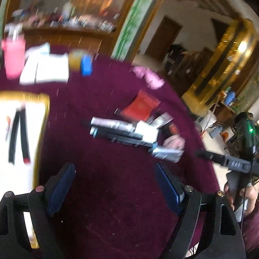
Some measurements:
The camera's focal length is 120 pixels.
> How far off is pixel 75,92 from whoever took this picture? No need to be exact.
Pixel 75,92 sits about 34 cm away.
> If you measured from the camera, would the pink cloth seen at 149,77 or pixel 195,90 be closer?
That would be the pink cloth seen at 149,77.
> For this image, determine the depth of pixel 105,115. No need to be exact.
It's about 33 cm away.
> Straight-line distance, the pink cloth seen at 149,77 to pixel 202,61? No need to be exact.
About 335 cm.
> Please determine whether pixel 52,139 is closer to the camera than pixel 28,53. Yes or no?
yes
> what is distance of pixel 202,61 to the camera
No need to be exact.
It's roughly 267 cm from the lens.
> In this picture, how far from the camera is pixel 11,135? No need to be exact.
About 16 cm from the camera.
